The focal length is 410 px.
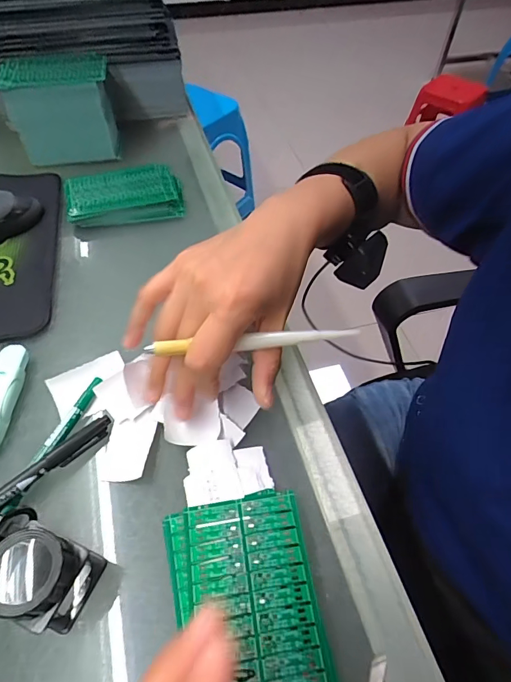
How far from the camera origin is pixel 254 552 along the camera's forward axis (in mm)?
239

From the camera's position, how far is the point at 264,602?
0.738ft

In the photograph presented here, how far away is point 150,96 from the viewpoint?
560 millimetres

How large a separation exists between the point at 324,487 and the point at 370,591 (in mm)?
64

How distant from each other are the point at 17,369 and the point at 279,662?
0.869 feet

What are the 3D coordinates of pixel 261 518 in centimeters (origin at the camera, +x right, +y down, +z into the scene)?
(0.4, 10.9, 25.0)

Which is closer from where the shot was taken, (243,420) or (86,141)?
(243,420)

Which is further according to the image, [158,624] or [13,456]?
[13,456]

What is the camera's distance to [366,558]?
25.1cm

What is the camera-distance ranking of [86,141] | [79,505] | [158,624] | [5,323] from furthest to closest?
[86,141] → [5,323] → [79,505] → [158,624]

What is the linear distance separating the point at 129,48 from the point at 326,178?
0.363 m

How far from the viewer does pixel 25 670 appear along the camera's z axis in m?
0.217

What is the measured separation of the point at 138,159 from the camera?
53.3 centimetres

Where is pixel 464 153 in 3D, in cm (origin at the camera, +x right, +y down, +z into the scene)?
(15.5, -13.9, 30.2)

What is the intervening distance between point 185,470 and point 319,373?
2.297 ft

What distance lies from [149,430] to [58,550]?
100mm

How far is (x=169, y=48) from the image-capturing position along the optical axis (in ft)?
1.698

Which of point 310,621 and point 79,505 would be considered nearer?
point 310,621

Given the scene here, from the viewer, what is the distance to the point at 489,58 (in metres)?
2.150

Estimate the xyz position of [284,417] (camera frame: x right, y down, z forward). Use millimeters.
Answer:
(22, 58, 307)

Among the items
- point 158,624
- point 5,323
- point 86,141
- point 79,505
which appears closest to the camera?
point 158,624

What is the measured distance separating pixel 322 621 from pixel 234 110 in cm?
134.0

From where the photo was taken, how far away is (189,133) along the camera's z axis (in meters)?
0.556
